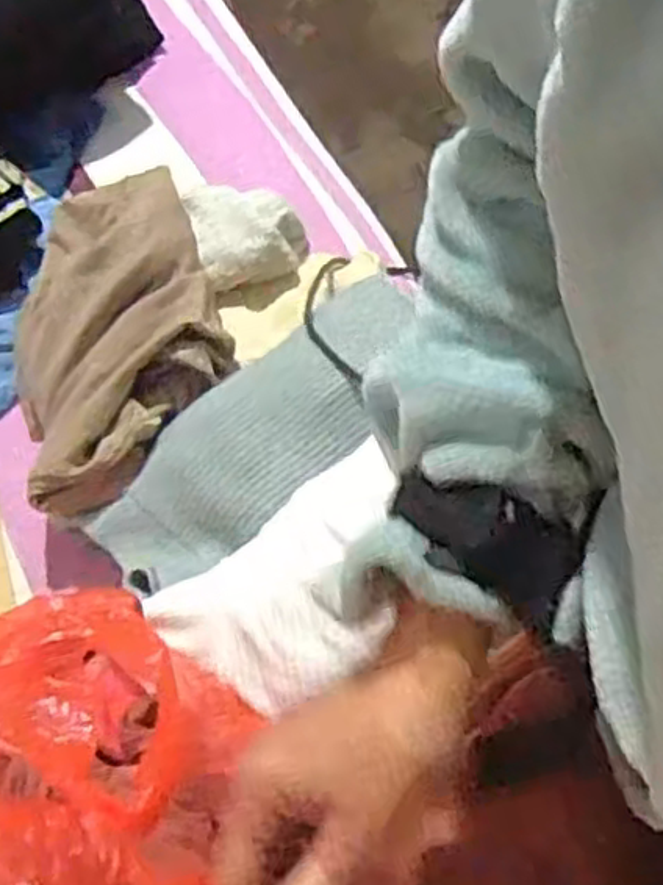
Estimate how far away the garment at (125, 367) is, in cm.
73.7
